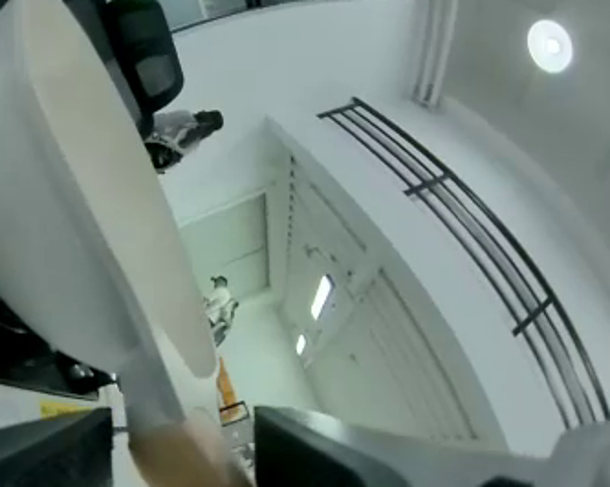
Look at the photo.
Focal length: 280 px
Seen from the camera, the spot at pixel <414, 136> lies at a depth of 11.4 feet.
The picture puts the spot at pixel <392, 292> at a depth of 9.3 feet.
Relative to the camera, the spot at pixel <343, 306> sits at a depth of 12.3 feet.
